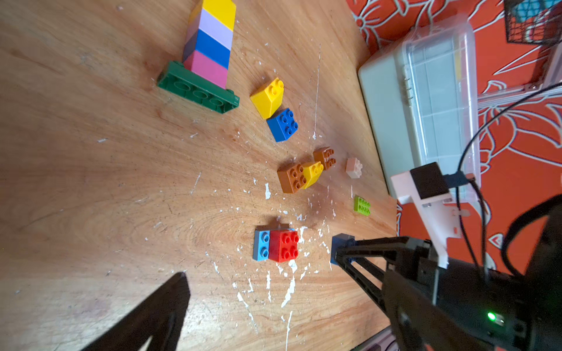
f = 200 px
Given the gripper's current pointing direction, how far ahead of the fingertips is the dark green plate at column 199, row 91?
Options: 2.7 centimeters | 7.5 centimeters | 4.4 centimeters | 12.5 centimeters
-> 12.5 centimeters
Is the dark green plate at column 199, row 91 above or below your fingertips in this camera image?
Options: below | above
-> above
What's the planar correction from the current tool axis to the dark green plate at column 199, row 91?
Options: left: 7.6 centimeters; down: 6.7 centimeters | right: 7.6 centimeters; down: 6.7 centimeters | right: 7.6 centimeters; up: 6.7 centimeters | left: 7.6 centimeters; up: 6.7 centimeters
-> left: 7.6 centimeters; up: 6.7 centimeters
